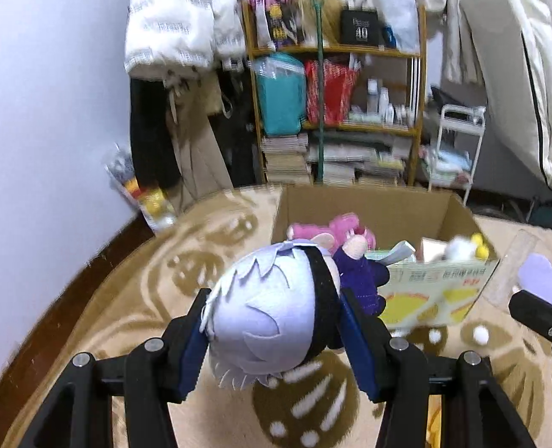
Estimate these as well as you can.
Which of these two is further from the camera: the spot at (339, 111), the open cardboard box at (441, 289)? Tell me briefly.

Looks like the spot at (339, 111).

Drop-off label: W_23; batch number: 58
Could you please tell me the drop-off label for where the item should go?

The drop-off label is W_23.

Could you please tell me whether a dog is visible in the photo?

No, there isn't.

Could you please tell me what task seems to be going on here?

The gripper seems to be picking up or moving a soft toy next to a box of toys.

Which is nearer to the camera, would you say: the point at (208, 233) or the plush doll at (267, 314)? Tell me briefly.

The plush doll at (267, 314) is closer to the camera.

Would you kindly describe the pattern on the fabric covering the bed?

The brown and tan fabric is scattered with pale, rounded spots and petal-like shapes.

